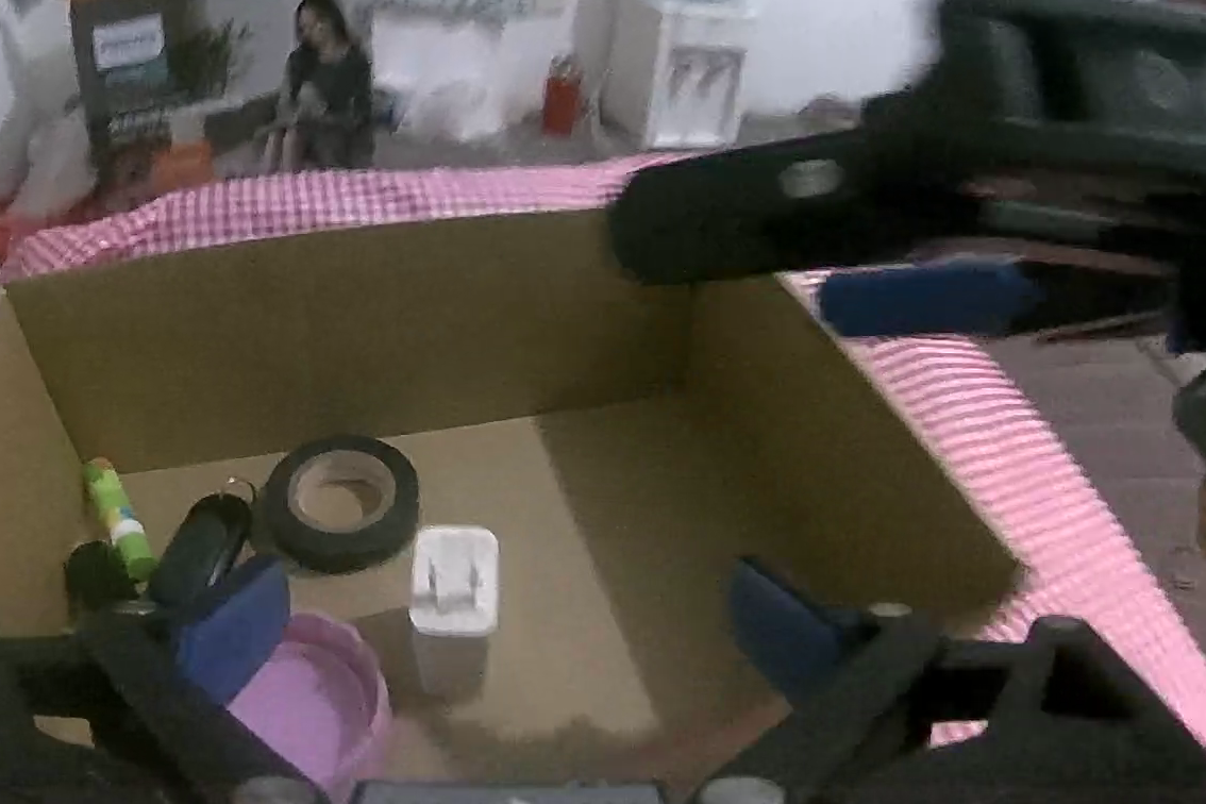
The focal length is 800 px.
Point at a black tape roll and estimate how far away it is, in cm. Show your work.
Pixel: (340, 459)
Edge pixels: (273, 538), (412, 468)
Apparent span = √((412 - 273)² + (538 - 468)²) = 156 px
Actual span ≈ 6.9 cm
Depth = focal length × actual span / apparent span = 800 × 6.9 / 156 = 35.4 cm
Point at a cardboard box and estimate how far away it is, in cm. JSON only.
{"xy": [636, 440], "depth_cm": 39.5}
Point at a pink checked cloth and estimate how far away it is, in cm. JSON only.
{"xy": [949, 387], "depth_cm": 44.1}
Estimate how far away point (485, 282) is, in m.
0.35
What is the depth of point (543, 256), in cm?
35.1
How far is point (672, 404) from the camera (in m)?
0.41
